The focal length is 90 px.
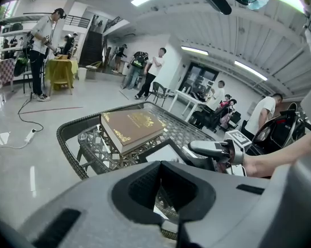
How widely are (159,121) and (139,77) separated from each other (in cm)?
353.5

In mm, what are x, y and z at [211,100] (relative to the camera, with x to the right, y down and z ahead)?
(1521, -613, 2005)

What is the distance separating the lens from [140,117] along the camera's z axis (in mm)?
334

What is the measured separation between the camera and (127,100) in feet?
7.173

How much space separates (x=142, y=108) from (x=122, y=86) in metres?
3.044

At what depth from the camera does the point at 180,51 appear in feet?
10.740

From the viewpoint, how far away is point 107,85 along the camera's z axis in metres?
2.631

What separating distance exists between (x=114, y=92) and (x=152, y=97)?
1479 mm

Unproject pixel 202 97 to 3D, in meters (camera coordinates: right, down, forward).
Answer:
(1.568, -0.893, 2.538)

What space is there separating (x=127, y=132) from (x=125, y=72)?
4.845 metres

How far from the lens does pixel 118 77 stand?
3318 mm

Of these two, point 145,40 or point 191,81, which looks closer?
point 145,40

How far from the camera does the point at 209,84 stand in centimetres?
384.9

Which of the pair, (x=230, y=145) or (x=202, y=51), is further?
(x=202, y=51)

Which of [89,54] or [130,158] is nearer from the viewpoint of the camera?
[130,158]

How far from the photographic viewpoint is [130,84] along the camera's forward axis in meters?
3.021

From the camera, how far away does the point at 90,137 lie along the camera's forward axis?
0.230m
